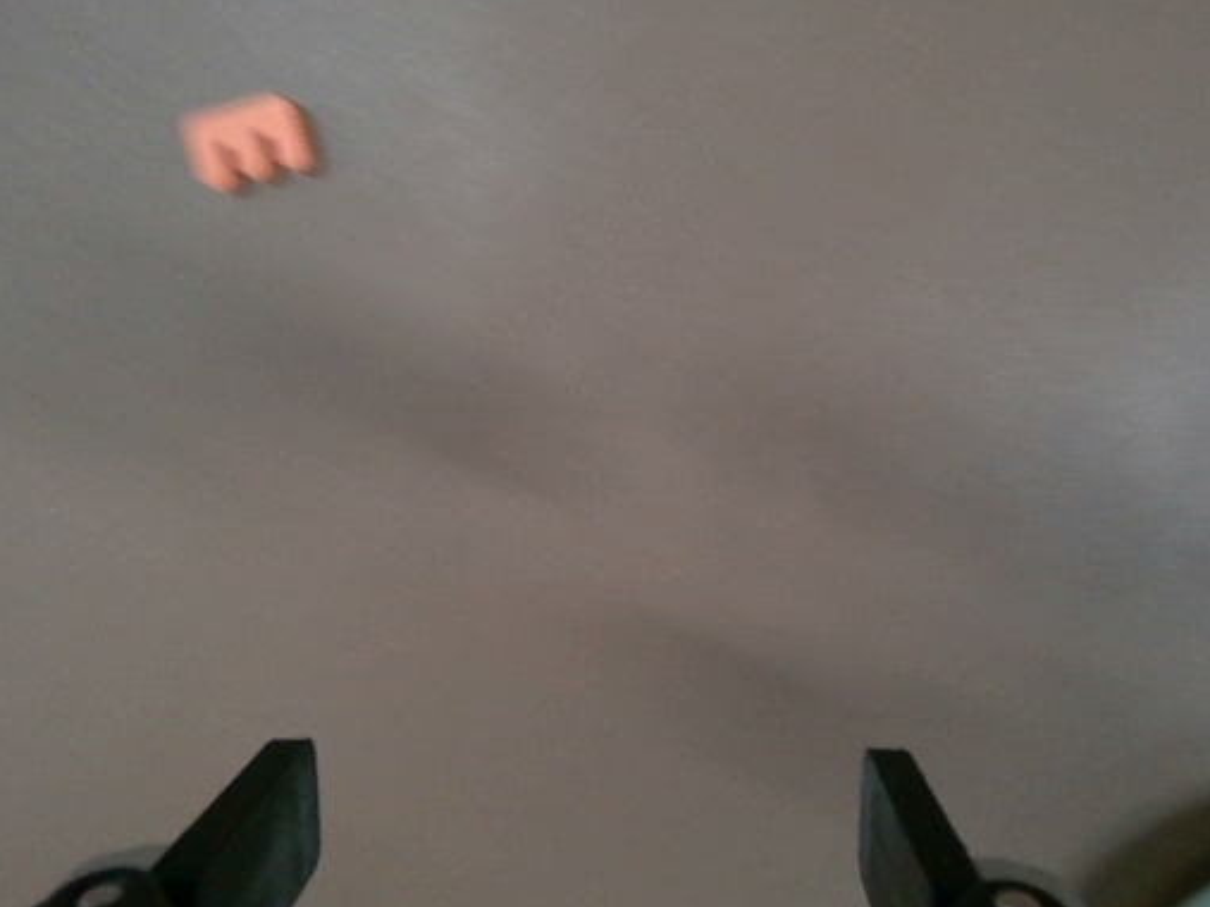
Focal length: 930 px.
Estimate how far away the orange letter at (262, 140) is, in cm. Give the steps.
Real span ≈ 3.8 cm
Endpoints: (188, 160), (313, 127)
Span in pixels = √((313 − 188)² + (160 − 127)²) = 129 px
Distance from the camera = focal length × real span / span in pixels = 930 × 3.8 / 129 = 27.4 cm
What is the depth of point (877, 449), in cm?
27.9
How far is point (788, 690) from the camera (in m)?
0.294
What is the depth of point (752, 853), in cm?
30.5
